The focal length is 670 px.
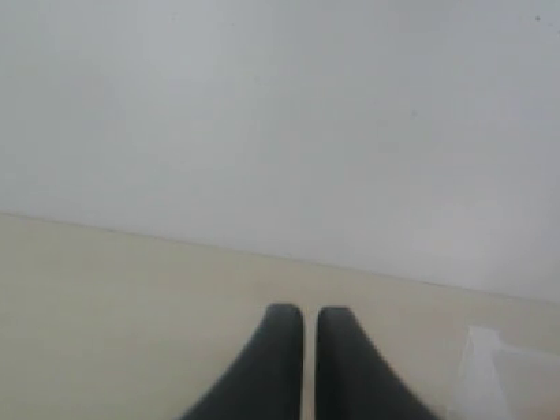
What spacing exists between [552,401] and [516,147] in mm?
278

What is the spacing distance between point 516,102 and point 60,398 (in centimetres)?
45.5

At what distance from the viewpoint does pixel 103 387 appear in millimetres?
482

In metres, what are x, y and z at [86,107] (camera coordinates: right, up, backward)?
(-0.194, 0.104, -0.691)

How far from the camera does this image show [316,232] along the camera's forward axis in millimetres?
702

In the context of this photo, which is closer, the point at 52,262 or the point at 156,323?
the point at 156,323

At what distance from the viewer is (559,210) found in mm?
650

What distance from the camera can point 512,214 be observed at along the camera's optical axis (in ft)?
2.17

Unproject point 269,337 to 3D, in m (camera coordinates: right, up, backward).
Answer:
(-0.002, -0.020, -0.104)

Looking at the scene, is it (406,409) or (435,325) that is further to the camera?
(435,325)

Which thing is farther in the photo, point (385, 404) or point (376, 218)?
point (376, 218)

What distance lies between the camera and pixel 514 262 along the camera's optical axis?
0.68 m

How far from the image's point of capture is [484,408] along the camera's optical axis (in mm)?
397

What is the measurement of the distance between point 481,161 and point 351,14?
189 millimetres

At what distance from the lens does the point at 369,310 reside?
62.9cm

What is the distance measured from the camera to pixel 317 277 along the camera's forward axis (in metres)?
0.68

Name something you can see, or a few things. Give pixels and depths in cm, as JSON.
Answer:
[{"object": "box", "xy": [500, 381], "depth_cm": 40.7}]
